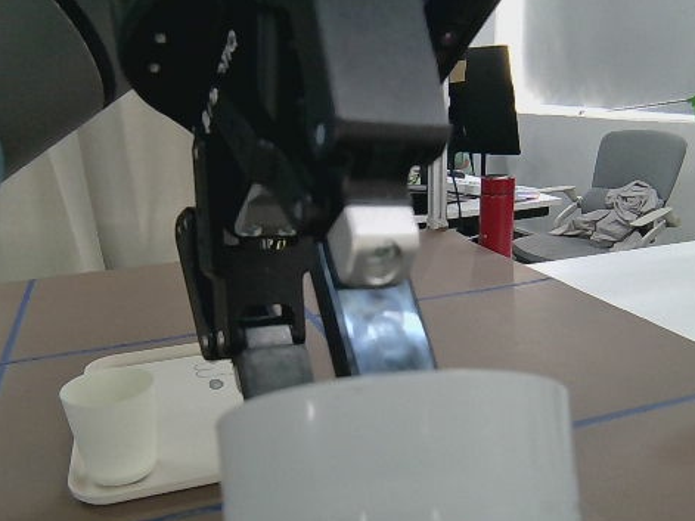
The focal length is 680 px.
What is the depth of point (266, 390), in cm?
24.8
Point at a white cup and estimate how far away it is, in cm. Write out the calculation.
Location: (109, 400)
Endpoints: (104, 369), (115, 485)
Span in pixels = sqrt((115 - 104)**2 + (485 - 369)**2) = 117 px
Physical span ~ 10.1 cm
Distance = focal length * physical span / span in pixels = 680 * 10.1 / 117 = 58.7 cm
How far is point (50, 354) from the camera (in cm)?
86.7
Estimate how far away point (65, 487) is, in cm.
58.6
